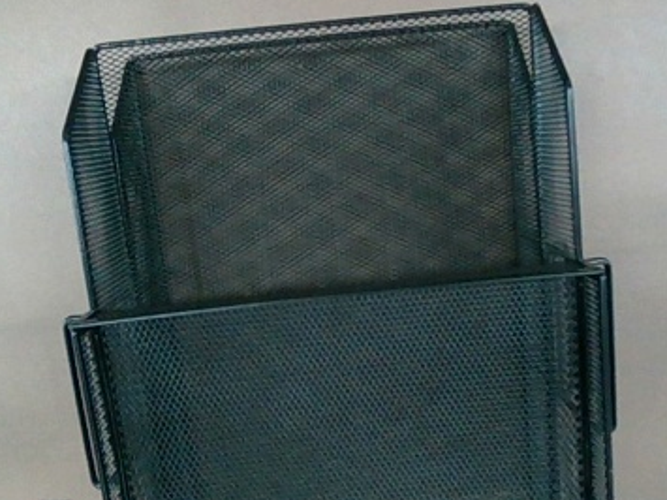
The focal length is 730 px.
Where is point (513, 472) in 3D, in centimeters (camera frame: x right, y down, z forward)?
(12.2, 15.0, 48.6)

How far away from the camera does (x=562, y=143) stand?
1.179 ft

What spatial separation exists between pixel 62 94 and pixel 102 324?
0.647 feet

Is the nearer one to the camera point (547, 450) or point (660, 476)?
point (547, 450)

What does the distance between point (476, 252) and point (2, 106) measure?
320 mm

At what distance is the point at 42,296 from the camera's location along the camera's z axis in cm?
48.4

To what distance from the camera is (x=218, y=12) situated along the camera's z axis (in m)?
0.457

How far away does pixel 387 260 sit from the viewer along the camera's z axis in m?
0.480

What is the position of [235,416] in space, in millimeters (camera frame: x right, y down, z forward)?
(-65, 110, 480)

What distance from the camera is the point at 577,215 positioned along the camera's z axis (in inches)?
13.98

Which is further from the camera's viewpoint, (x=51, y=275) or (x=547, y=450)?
(x=51, y=275)

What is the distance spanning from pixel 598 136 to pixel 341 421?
9.91 inches

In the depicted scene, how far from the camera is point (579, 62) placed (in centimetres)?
46.2

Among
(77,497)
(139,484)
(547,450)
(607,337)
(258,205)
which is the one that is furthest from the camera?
(77,497)

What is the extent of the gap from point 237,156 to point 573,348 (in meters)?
0.236

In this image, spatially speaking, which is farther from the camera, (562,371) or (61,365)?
(61,365)

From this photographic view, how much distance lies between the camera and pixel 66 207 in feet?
1.560

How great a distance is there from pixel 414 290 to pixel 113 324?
140 mm

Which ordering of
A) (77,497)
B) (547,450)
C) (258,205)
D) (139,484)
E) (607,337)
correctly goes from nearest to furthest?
(607,337) → (139,484) → (547,450) → (258,205) → (77,497)

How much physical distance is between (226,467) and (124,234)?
0.175 metres

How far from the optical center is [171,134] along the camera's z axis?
18.33 inches

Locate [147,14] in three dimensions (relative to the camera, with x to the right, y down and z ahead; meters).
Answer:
(-0.116, -0.148, 0.458)

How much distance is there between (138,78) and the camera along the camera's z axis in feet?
1.508
